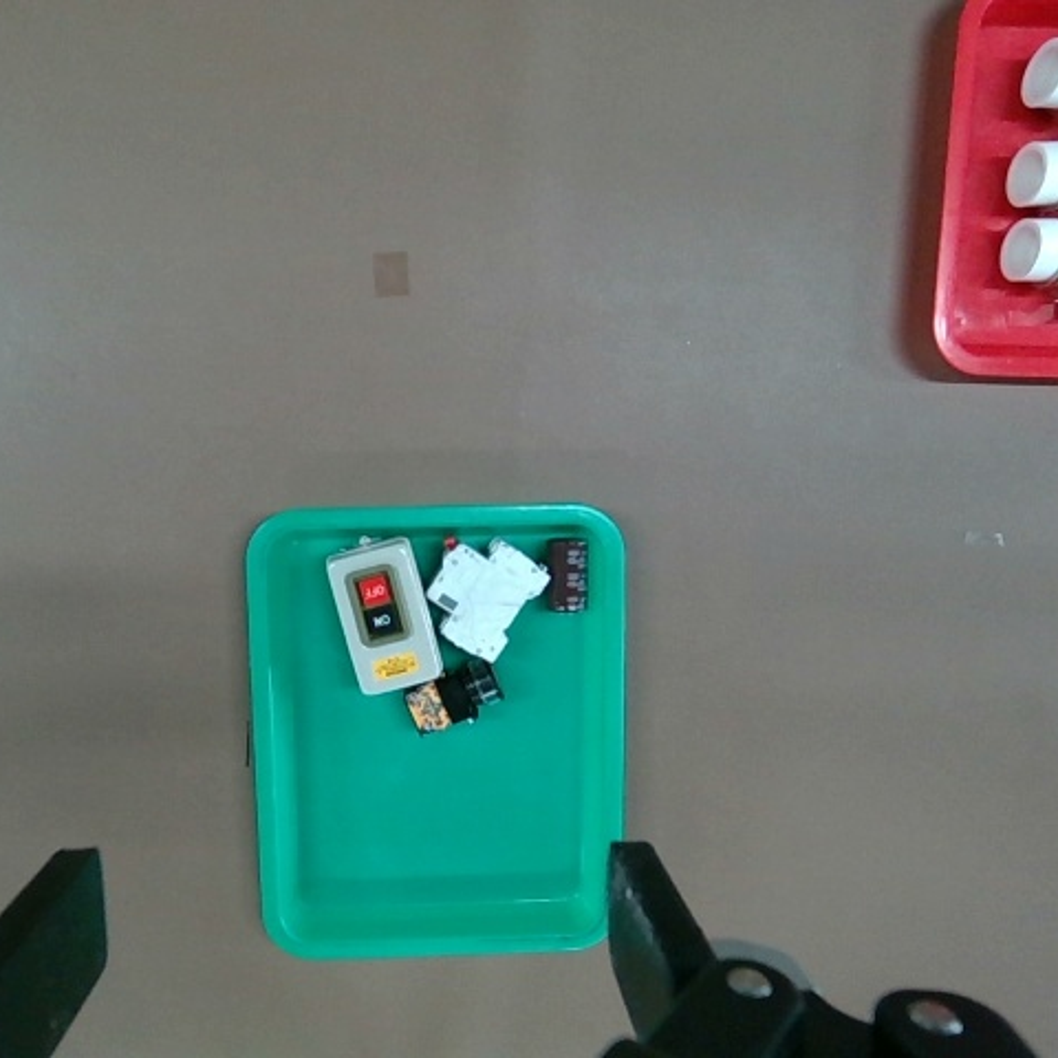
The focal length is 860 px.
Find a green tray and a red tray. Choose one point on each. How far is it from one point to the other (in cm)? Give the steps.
Green tray: pixel (459, 838), depth ≈ 64.2 cm
Red tray: pixel (992, 325), depth ≈ 60.7 cm
Offset across the image ≈ 53.8 cm
Depth offset = 64.2 - 60.7 = 3.5 cm
Distance = √(offset across the image² + depth offset²) = √(53.8² + 3.5²) = 53.9 cm
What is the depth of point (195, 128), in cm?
58.2
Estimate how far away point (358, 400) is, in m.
0.606
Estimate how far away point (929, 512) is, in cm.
62.5
